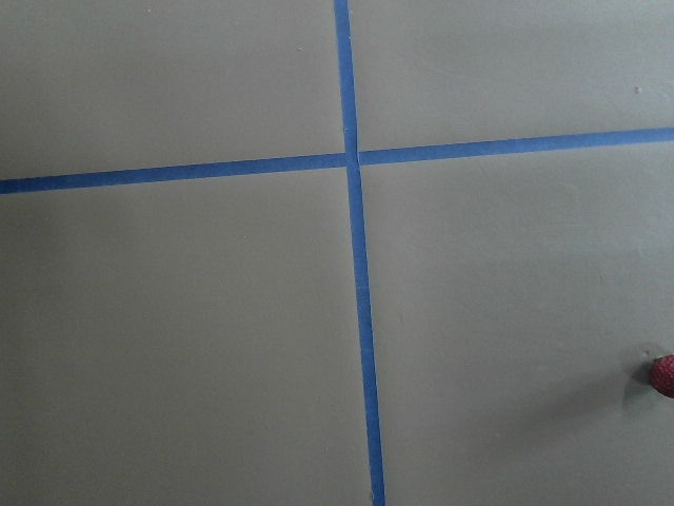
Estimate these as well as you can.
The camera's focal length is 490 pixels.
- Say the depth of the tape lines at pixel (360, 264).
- Estimated at 13.8 inches.
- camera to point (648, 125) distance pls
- Estimated at 13.6 inches.
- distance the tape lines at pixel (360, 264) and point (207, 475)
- About 7.6 inches apart.
